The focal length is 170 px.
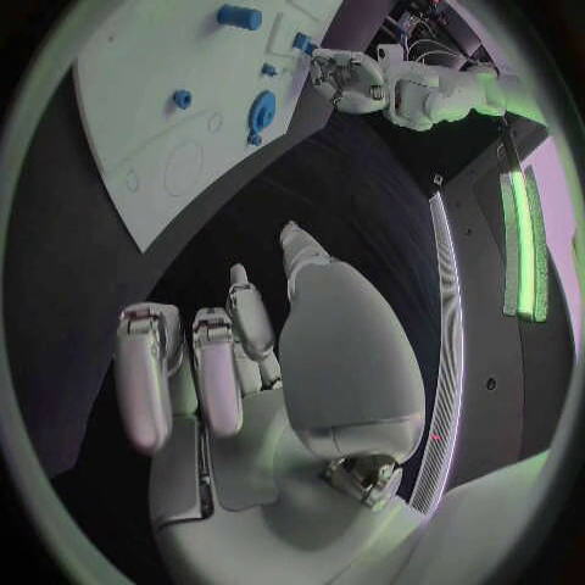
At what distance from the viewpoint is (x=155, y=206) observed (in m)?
0.152

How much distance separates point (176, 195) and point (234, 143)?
0.119 m

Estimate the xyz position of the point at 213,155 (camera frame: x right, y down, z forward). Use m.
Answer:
(-0.109, -0.162, 0.197)

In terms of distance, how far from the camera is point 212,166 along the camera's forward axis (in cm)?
21.1

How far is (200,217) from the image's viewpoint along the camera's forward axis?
27.5 centimetres

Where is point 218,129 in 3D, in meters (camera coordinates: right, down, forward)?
(-0.094, -0.177, 0.170)

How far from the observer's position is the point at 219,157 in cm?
21.3

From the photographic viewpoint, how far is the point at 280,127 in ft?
1.027

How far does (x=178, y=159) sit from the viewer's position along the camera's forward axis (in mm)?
144

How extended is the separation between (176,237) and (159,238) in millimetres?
43

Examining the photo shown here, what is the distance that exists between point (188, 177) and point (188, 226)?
0.092 metres

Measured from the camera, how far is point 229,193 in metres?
0.325

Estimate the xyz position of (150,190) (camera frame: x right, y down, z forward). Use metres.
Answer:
(-0.152, -0.090, 0.131)

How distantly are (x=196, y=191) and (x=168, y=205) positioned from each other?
0.178ft

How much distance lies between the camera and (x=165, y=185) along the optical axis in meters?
0.149

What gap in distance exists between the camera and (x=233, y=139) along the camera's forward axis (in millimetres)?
211
